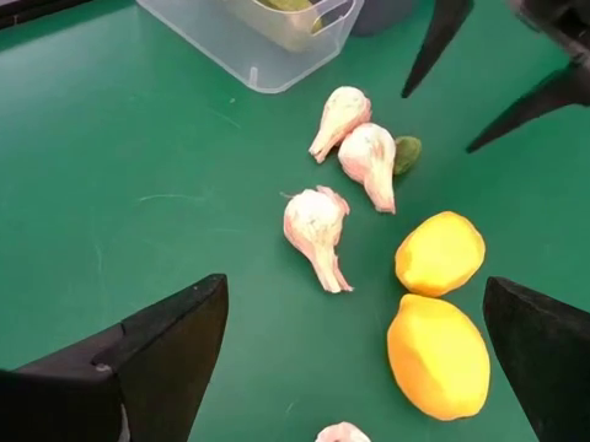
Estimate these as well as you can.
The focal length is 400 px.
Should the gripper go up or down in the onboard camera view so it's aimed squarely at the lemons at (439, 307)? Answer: down
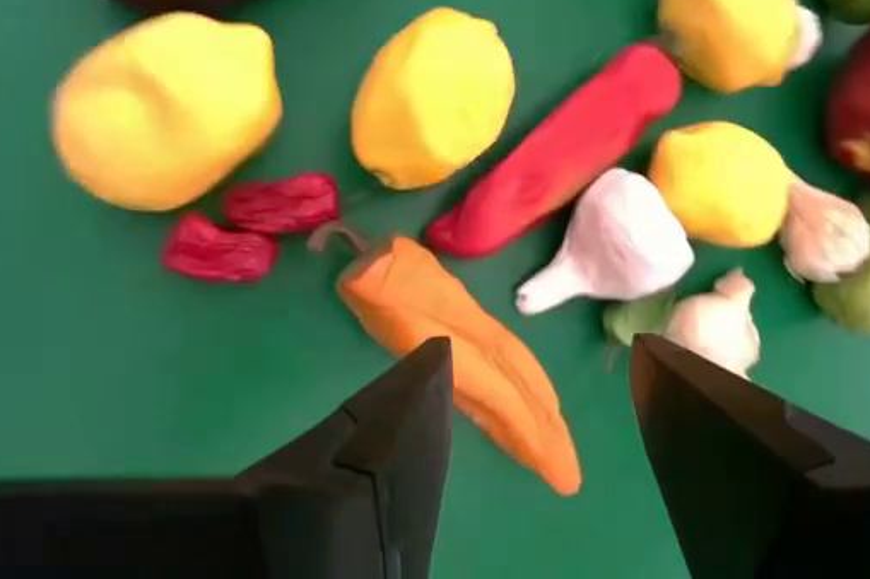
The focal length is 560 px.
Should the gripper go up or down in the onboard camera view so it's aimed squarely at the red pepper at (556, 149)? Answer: up
